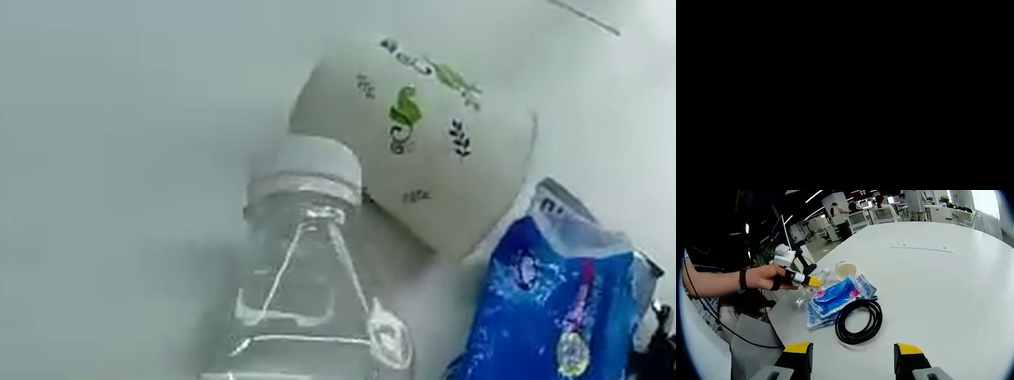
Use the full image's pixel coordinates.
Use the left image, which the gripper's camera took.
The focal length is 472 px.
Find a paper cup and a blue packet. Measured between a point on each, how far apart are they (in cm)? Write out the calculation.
Paper cup: pixel (411, 141), depth ≈ 15.5 cm
Blue packet: pixel (560, 336), depth ≈ 16.0 cm
Offset in the image plane ≈ 10.0 cm
Depth offset = 16.0 − 15.5 = 0.5 cm
Straight-line distance = √(offset in the image plane² + depth offset²) = √(10.0² + 0.5²) = 10.0 cm
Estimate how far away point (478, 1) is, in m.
0.333
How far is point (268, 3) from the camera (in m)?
0.249
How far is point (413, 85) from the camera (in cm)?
15.6
